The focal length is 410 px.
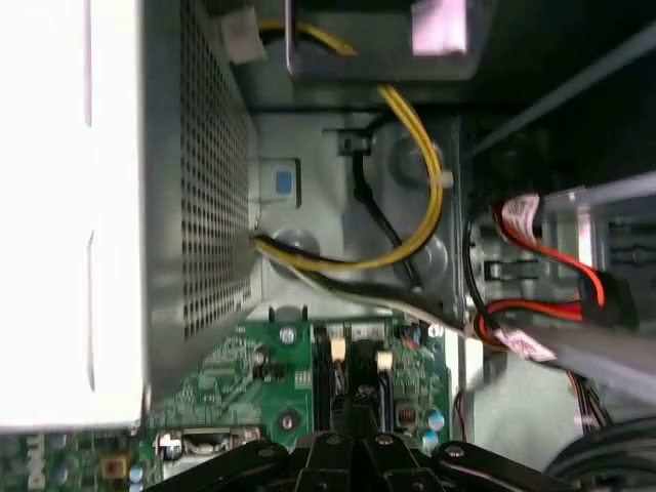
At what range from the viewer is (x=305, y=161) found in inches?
8.45

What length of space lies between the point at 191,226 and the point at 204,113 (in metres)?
0.031

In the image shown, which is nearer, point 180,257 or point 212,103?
point 180,257

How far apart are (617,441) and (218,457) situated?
14.6cm

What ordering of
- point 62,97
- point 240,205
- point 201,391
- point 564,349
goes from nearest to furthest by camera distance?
point 62,97
point 564,349
point 240,205
point 201,391

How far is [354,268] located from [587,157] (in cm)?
9.0

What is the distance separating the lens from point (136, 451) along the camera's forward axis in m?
0.195

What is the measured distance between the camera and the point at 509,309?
17.0cm

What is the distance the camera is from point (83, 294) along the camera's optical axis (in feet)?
0.191

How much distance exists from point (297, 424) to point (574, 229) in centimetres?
17.8

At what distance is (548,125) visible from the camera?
14.7 centimetres

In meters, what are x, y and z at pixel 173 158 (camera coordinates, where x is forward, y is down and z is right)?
(0.074, -0.017, -0.028)

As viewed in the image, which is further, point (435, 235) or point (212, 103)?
point (435, 235)

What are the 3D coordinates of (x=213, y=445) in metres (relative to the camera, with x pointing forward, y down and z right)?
(0.196, 0.094, -0.055)

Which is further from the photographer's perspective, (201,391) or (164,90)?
(201,391)

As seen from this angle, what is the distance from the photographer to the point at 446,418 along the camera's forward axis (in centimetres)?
20.2

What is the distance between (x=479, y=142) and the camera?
211mm

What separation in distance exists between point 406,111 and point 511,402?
17.4 cm

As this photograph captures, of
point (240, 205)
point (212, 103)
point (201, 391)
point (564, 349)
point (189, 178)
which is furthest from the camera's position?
point (201, 391)

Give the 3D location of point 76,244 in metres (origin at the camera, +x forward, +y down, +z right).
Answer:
(0.058, -0.001, -0.036)

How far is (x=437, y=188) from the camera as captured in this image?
0.141 meters

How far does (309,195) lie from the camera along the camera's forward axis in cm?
21.4

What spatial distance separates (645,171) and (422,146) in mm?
61
